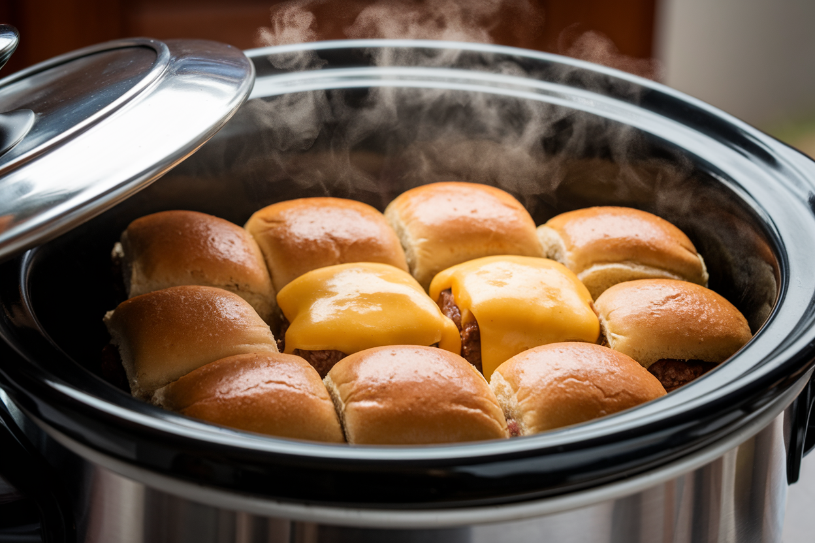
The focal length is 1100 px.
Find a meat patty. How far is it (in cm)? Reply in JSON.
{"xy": [463, 329], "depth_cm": 43.1}
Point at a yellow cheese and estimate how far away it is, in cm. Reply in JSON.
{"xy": [362, 311], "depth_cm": 41.8}
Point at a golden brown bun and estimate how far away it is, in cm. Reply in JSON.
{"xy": [256, 397], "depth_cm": 36.5}
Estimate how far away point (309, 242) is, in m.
0.47
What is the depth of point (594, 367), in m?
0.38
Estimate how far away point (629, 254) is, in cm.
46.6
